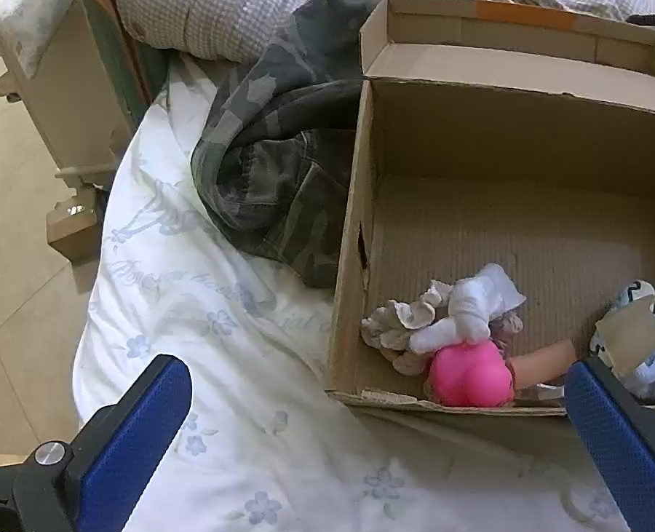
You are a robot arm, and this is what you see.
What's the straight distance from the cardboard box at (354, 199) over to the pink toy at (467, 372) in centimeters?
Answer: 11.5 centimetres
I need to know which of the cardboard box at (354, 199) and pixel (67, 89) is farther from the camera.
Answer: Pixel (67, 89)
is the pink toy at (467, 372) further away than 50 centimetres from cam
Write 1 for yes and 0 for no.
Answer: 0
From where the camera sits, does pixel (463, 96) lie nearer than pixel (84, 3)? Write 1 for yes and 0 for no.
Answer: 1
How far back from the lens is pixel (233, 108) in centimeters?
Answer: 33.0 centimetres
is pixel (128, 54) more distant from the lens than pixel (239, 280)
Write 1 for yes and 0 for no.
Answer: 1
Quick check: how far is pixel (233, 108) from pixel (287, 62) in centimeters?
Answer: 7.5 centimetres
